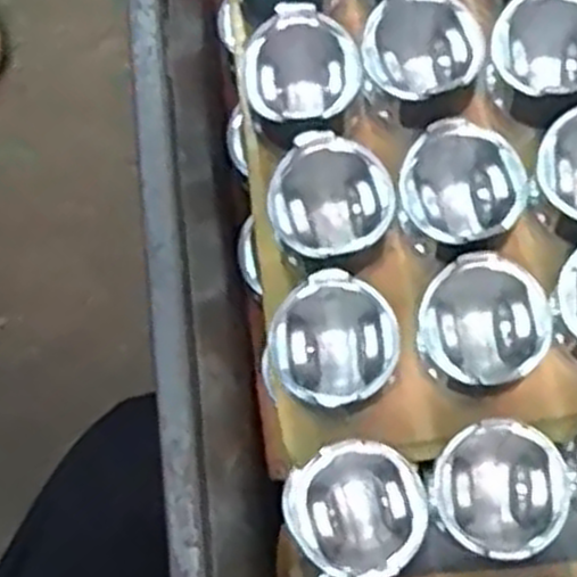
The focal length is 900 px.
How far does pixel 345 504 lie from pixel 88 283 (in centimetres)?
65.7

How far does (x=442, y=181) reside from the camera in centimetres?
64.3

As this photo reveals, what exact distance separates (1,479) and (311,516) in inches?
26.77

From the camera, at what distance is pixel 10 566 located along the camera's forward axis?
0.615m

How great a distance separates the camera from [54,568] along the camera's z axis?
58.7 cm

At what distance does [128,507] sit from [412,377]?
212mm

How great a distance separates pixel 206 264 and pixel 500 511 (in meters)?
0.273

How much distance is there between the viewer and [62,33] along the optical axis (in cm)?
129.3

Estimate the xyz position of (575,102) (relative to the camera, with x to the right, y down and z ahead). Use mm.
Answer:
(190, -122, 590)

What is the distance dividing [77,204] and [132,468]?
0.671 meters

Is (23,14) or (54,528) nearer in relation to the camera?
(54,528)

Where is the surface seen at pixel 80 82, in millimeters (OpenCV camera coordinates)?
(-284, -281, 1265)

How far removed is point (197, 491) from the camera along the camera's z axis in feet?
1.491

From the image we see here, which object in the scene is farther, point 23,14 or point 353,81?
point 23,14

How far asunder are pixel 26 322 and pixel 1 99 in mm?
334

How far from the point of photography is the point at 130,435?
0.627 m

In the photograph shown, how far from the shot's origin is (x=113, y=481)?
23.98 inches

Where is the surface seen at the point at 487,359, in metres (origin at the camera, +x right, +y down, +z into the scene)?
(0.137, 0.049, 0.607)

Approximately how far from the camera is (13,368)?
1.129 meters

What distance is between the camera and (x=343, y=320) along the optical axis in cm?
61.8
